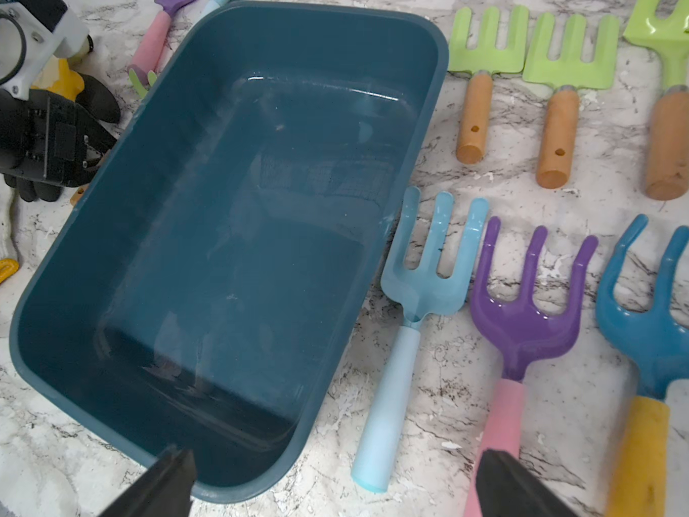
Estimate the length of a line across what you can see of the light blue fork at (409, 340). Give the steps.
Actual size ≈ 20.2 cm
Edges: (372, 491), (447, 193)
Apparent size = √((447 − 372)² + (491 − 193)²) = 307 px
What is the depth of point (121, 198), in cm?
29.8
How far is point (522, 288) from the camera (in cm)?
25.0
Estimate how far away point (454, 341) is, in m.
0.25
